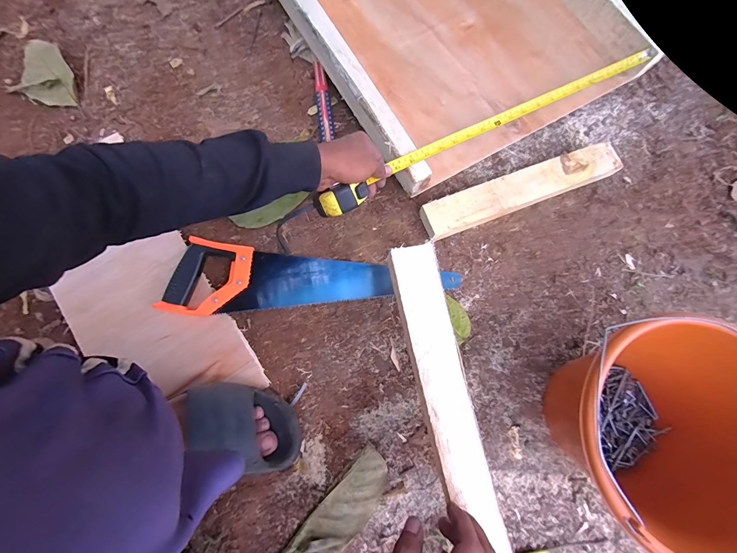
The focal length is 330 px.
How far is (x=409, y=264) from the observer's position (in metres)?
0.37

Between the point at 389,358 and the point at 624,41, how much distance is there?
67.7 centimetres

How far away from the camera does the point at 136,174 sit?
28.2 cm

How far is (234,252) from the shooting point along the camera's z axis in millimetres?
507

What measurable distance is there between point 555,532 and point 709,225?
574 millimetres

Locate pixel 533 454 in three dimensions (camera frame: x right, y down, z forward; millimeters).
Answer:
(243, 262, 481)

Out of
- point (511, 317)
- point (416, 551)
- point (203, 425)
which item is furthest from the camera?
point (511, 317)

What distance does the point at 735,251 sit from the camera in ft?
1.85

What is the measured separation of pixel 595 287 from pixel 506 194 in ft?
0.70

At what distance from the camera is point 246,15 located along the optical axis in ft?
2.17

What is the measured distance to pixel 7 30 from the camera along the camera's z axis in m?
0.68

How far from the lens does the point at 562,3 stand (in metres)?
0.61

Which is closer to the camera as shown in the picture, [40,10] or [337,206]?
[337,206]

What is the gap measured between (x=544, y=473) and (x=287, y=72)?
80.7 cm

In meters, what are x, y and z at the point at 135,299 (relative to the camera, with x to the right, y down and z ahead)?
(-0.363, 0.036, 0.509)

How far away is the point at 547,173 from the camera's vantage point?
54.6cm

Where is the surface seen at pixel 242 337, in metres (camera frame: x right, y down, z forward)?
(-0.194, 0.095, 0.503)

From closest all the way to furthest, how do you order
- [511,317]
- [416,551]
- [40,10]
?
[416,551]
[511,317]
[40,10]

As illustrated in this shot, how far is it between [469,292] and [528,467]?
26.8 centimetres

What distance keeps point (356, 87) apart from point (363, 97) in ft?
0.07

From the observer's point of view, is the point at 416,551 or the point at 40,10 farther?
the point at 40,10

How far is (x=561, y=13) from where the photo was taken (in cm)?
61.0
